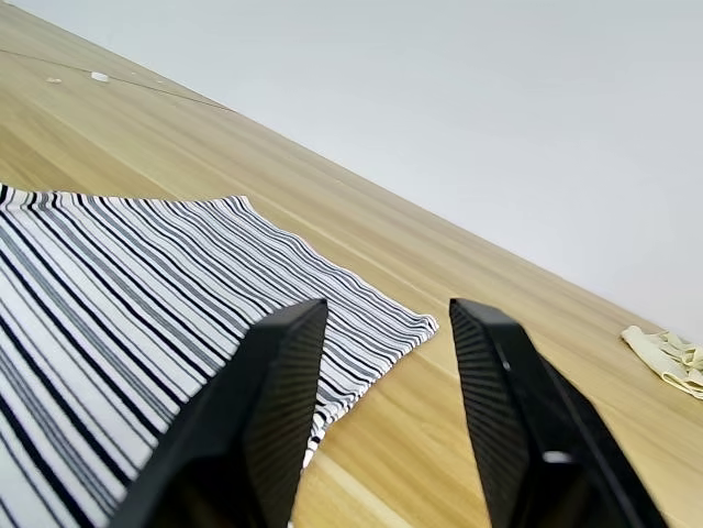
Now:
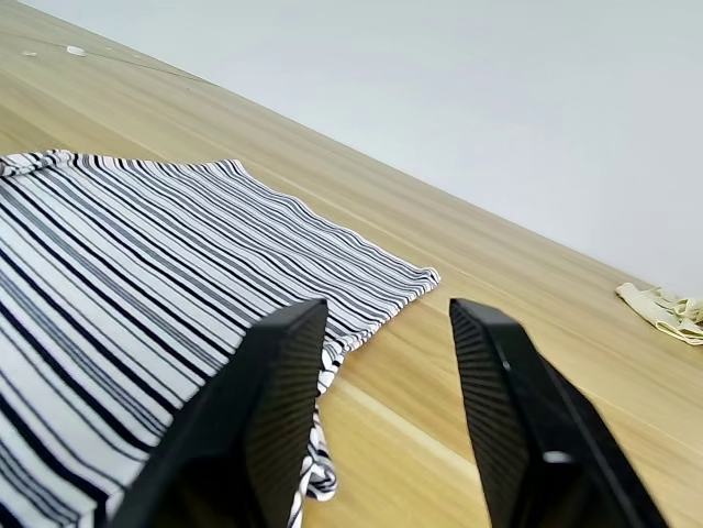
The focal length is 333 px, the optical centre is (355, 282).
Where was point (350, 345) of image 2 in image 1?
[334, 416]
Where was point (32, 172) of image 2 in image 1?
[36, 211]
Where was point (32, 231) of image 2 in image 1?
[26, 281]
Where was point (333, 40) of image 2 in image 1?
[349, 73]
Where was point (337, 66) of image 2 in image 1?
[352, 99]
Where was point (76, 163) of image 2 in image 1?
[81, 201]
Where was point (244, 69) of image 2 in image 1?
[262, 98]
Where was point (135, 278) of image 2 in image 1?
[123, 335]
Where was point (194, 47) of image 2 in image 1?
[216, 75]
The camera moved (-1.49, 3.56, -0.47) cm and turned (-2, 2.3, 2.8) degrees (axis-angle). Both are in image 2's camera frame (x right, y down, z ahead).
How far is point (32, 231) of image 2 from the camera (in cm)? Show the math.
Same point in image 1: (26, 281)
Lens distortion: small
Corrected for the turn = (26, 281) rotated by (2, -2.3, -2.8) degrees = (-1, 286)
Parallax in y = 286 − 231 = 55 px
Pixels from centre = 286 − 282 = 4 px
Depth = (focal length × move down − pixels from centre × move ahead) / parallax = (333 × 3.56 − 4 × (-0.47)) / 55 = (1185.48 − (-1.88)) / 55 = 1187.36 / 55 = 21.6 cm
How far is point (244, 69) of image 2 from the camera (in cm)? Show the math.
Same point in image 1: (262, 98)
Lens distortion: small
Corrected for the turn = (262, 98) rotated by (2, -2.3, -2.8) degrees = (236, 85)
Parallax in y = 85 − 69 = 16 px
Pixels from centre = 85 − 282 = -197 px
Depth = (focal length × move down − pixels from centre × move ahead) / parallax = (333 × 3.56 − (-197) × (-0.47)) / 16 = (1185.48 − 92.59) / 16 = 1092.89 / 16 = 68.3 cm
